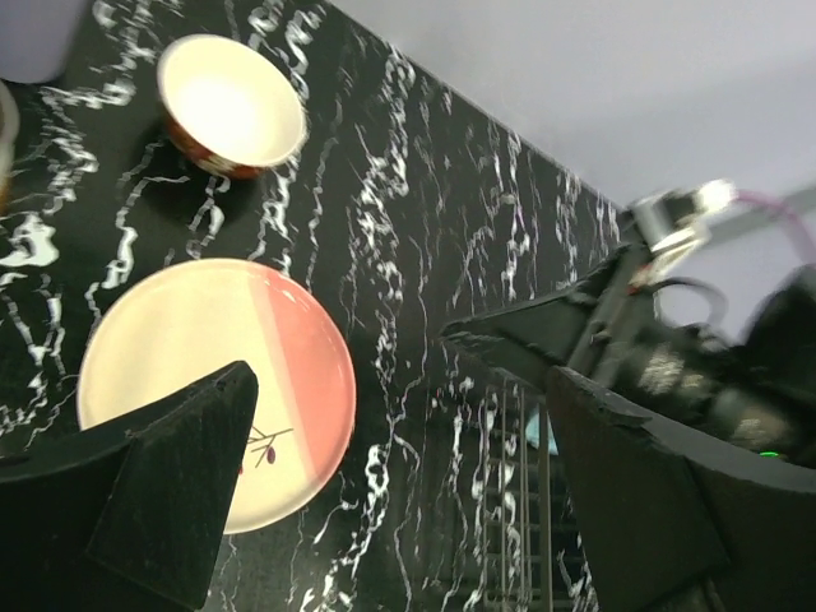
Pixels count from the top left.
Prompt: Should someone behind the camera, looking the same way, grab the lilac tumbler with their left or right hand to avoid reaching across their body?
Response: left

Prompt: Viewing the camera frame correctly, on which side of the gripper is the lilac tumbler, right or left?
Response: left

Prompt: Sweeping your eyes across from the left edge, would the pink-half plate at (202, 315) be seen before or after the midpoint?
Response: before

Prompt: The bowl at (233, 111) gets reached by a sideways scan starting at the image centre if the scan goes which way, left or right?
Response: left

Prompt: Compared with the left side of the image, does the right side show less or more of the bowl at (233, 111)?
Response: less

